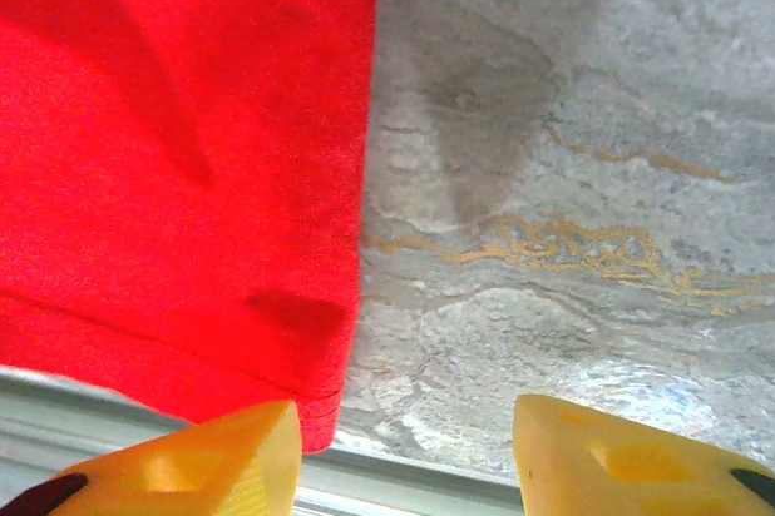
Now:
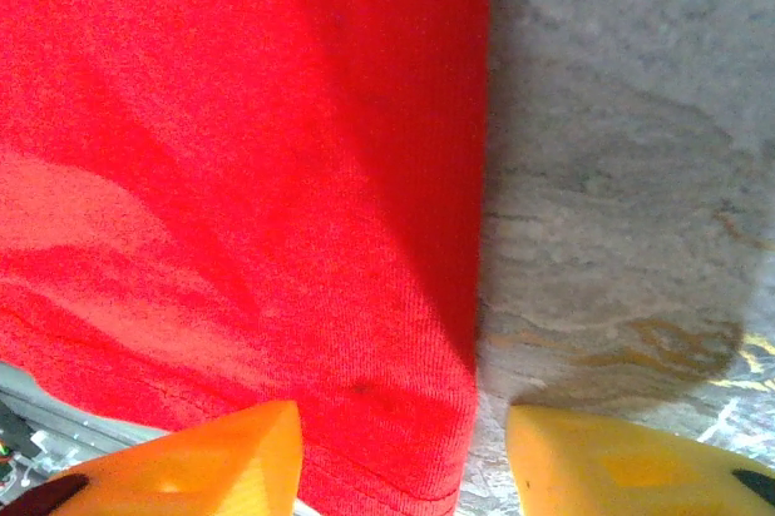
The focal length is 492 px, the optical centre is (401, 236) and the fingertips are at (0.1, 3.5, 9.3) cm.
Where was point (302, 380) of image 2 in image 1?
[200, 297]
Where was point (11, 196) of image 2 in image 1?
out of view
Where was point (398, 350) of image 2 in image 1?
[294, 255]
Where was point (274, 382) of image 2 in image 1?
[171, 304]
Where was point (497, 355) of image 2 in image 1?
[386, 261]
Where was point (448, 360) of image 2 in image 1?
[345, 265]
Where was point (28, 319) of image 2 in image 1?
out of view
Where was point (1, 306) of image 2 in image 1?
out of view
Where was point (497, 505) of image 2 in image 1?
[383, 417]
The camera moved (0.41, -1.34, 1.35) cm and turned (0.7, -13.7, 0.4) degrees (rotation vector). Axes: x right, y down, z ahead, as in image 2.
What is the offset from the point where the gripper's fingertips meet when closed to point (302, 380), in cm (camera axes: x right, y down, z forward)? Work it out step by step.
Same point in image 1: (200, 297)
Lens distortion: small
Corrected for the turn = (200, 297) rotated by (-0.7, 13.7, -0.4) degrees = (327, 300)
Shift in y = 300 − 380 = -80 px
Pixels from centre = 300 − 236 = 64 px
Depth = (focal length × move down − pixels from centre × move ahead) / shift = (492 × (-1.34) − 64 × 1.35) / (-80) = (-659.28 − 86.4) / (-80) = -745.68 / (-80) = 9.3 cm
Right of the camera = (x − centre x) × depth / focal length = (302 − 401) × 9.3 / 492 = -1.9 cm
Down from the camera = (y − centre y) × depth / focal length = (380 − 236) × 9.3 / 492 = 2.7 cm
From the fingertips = (right, down, depth) − fingertips = (-1.9, 2.7, 9.3) − (0.1, 3.5, 9.3) = (-2.0, -0.8, 0.0) cm
Is that point where the fingertips would close? yes
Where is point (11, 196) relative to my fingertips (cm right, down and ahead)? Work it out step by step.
Same point in image 1: out of view, so can't triangulate
Depth by eye ≈ 10.2 cm
Right of the camera = (x − centre x) × depth / focal length = (11 − 401) × 10.2 / 492 = -8.1 cm
Down from the camera = (y − centre y) × depth / focal length = (196 − 236) × 10.2 / 492 = -0.8 cm
From the fingertips = (right, down, depth) − fingertips = (-8.1, -0.8, 10.2) − (0.1, 3.5, 9.3) = (-8.2, -4.3, 0.9) cm
Is that point where the fingertips would close? no
